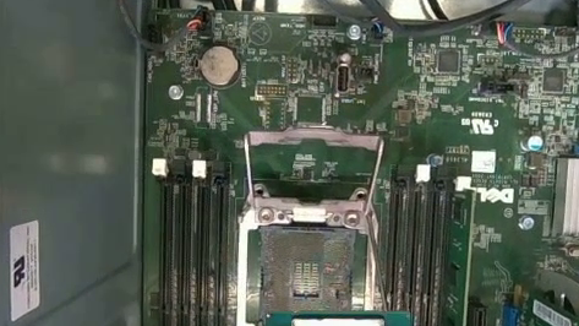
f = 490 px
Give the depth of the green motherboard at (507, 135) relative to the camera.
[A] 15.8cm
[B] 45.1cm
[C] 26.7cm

C

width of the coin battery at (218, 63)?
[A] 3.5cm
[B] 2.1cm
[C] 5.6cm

B

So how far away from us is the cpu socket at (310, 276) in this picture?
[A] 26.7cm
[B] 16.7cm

A

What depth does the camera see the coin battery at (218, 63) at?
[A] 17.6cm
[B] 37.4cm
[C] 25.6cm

C

